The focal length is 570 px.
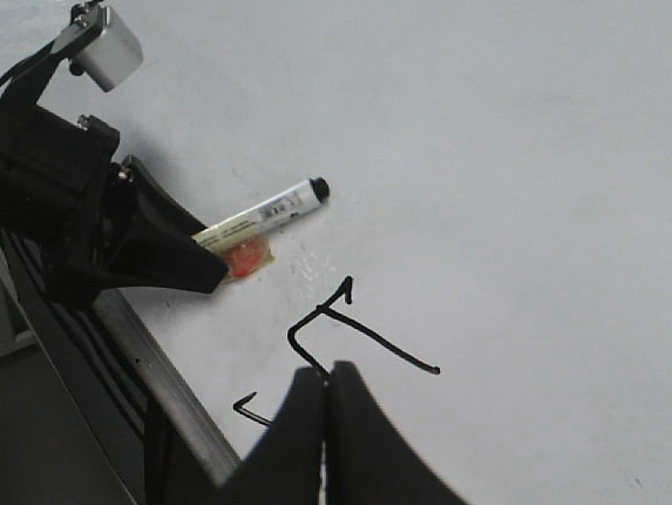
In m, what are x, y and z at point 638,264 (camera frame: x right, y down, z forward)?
(0.140, 0.006, 0.269)

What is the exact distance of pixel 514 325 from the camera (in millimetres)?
283

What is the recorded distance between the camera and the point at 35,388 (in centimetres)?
135.5

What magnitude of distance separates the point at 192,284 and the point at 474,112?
0.610ft

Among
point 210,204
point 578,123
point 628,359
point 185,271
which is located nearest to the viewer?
point 628,359

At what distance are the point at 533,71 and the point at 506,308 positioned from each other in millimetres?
130

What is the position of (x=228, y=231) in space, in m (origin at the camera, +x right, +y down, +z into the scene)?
(-0.063, -0.012, 0.336)

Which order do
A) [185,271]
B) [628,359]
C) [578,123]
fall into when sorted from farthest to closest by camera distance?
[185,271] → [578,123] → [628,359]

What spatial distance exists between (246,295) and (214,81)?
0.158 m

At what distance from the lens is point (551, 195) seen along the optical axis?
0.292 metres

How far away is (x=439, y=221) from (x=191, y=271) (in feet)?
0.461

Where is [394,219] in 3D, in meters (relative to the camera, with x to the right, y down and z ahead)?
(0.033, -0.019, 0.322)

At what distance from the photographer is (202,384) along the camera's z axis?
34.1cm

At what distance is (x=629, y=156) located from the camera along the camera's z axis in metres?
0.282

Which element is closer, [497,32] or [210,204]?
[497,32]

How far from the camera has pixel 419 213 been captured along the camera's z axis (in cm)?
31.7

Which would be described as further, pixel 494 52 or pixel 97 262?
pixel 494 52

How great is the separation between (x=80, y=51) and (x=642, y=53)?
26.8 cm

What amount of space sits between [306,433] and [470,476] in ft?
0.707

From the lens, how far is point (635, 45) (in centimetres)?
29.5

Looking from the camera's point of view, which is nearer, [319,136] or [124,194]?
[124,194]

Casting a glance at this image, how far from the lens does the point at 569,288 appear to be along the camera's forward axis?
277 millimetres

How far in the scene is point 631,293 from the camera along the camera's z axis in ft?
0.875
